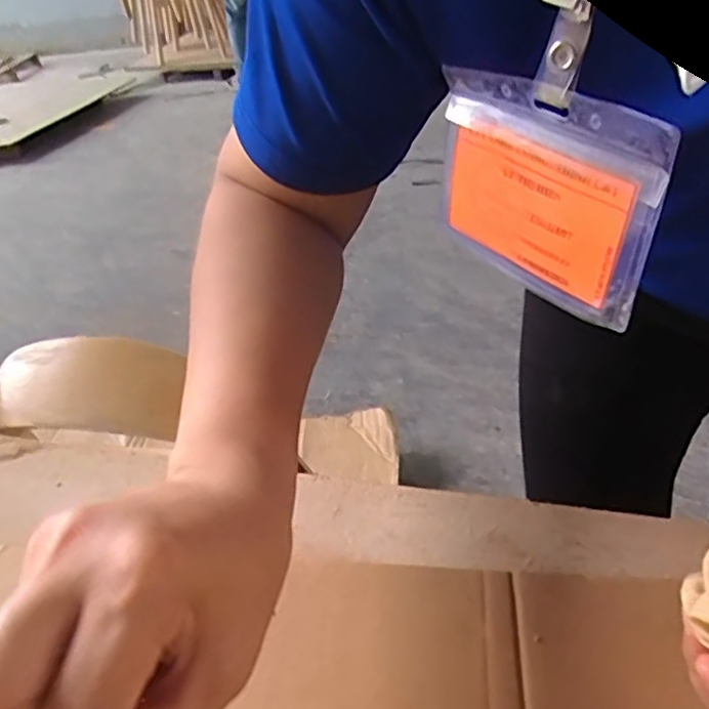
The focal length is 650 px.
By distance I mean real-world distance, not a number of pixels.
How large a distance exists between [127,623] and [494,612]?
0.705 ft

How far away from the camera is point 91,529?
0.200 m

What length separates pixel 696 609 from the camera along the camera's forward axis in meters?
0.252

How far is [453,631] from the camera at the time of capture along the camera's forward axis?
333 millimetres

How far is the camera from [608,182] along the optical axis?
228 mm

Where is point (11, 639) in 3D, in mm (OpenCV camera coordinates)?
(-97, 81, 183)

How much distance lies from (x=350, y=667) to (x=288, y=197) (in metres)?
0.262

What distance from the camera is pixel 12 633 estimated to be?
0.184 metres

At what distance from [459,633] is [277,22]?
1.026ft

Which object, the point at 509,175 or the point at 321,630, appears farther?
the point at 321,630

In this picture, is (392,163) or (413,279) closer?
(392,163)

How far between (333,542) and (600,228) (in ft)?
0.809

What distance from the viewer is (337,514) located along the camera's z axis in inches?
16.44

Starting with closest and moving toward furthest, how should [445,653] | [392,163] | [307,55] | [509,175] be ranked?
[509,175], [307,55], [445,653], [392,163]

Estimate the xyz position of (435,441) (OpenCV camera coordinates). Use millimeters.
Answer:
(193, 205, 1530)

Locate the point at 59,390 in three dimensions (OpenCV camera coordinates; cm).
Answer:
(-49.7, 6.1, 109.1)

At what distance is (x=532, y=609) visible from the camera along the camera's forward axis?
0.339 meters

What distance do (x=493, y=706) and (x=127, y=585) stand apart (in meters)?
0.196

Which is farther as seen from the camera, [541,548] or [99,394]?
[99,394]

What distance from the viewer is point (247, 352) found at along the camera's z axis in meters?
0.311

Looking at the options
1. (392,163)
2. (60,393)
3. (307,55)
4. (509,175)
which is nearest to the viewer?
(509,175)

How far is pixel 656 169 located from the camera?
0.212 m

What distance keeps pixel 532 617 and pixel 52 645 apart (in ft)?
0.782
